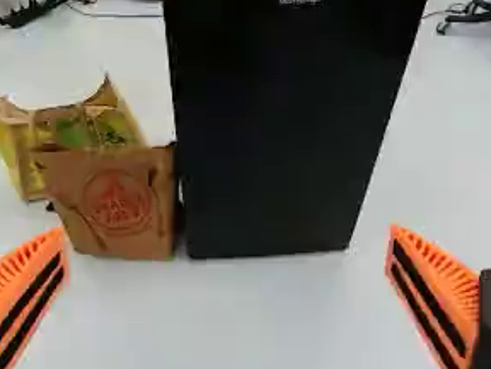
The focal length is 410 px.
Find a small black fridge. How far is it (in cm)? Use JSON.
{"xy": [295, 7], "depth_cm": 67.3}
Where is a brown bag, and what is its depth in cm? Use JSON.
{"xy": [113, 199], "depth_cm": 105.0}
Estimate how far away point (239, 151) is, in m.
0.863
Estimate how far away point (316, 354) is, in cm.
90.9
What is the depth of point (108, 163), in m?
1.019
